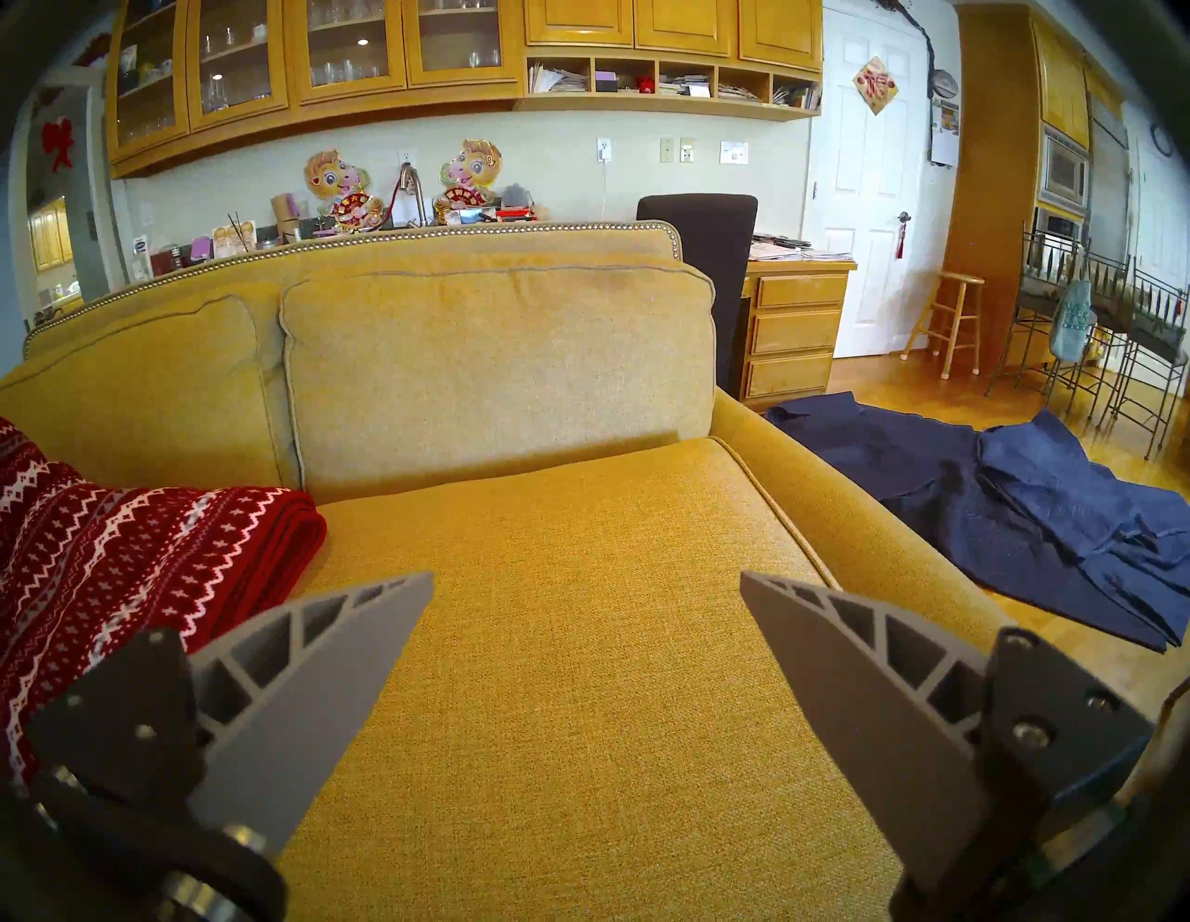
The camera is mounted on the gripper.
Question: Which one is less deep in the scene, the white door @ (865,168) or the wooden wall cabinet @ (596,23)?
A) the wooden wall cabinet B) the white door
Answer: A

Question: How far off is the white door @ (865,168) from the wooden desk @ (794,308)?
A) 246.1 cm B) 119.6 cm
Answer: B

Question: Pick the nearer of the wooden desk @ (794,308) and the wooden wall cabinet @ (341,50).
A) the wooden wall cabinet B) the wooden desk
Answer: A

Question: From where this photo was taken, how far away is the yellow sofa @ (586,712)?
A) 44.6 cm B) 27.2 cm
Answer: B

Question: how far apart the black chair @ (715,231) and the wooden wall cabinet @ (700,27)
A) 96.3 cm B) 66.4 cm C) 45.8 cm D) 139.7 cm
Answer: A

